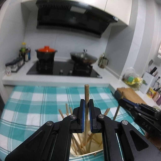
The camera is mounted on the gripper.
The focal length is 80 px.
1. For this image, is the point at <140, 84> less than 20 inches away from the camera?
no
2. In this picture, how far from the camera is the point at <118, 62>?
Approximately 88 centimeters.
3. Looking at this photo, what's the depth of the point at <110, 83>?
Around 73 centimeters.
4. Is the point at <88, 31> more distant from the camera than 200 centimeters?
no
